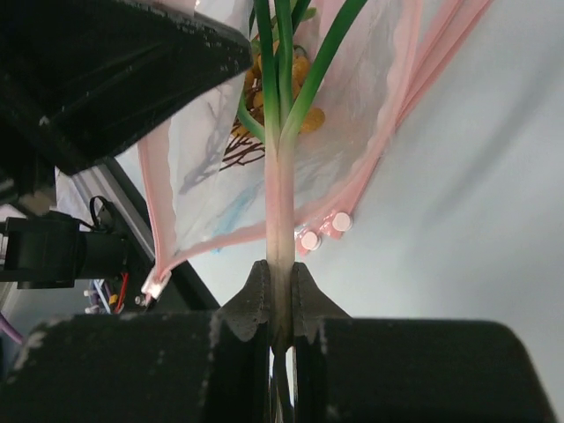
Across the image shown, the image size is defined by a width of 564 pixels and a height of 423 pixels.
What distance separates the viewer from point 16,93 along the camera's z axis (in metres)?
0.11

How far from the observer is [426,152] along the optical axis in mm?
277

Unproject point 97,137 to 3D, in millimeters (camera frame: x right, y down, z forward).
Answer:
(-74, -23, 135)

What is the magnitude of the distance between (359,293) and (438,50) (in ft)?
0.66

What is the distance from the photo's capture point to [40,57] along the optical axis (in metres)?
0.11

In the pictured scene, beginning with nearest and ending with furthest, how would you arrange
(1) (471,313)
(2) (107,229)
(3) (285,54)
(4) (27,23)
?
(4) (27,23)
(3) (285,54)
(1) (471,313)
(2) (107,229)

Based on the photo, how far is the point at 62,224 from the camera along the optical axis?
1.271 ft

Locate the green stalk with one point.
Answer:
(280, 198)

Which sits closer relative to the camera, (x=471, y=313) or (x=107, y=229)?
(x=471, y=313)

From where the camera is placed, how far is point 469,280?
24.8 cm

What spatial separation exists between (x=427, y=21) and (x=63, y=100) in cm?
25.8

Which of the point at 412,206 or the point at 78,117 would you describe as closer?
the point at 78,117

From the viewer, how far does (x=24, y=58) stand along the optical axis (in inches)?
4.18

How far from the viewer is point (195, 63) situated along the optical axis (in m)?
0.15

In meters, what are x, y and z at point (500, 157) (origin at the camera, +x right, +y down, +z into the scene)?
(0.153, -0.028, 0.246)

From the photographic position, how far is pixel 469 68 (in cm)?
26.5

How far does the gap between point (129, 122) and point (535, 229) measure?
25.4 cm

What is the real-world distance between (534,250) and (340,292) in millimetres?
148
